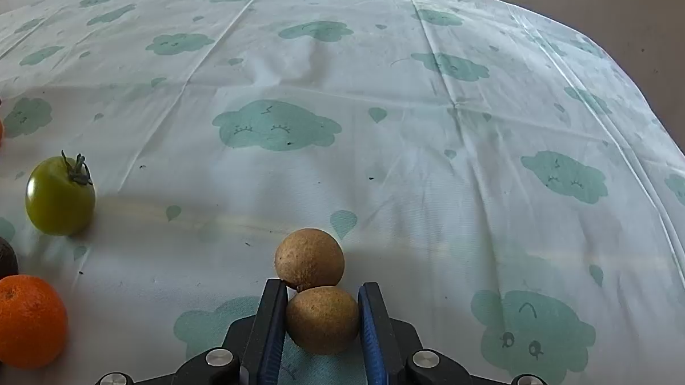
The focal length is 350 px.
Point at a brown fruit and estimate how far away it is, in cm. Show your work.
Location: (307, 257)
Edges: (275, 264), (342, 253)
Apparent span = sqrt((342 - 275)^2 + (264 - 253)^2) = 68 px
Real span: about 2.4 cm
Depth = focal length * real span / apparent span = 350 * 2.4 / 68 = 12.4 cm
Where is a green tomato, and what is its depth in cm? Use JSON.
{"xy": [60, 188], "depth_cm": 12.1}
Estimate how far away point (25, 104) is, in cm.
21.2
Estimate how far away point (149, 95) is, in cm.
21.3
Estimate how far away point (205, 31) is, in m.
0.281
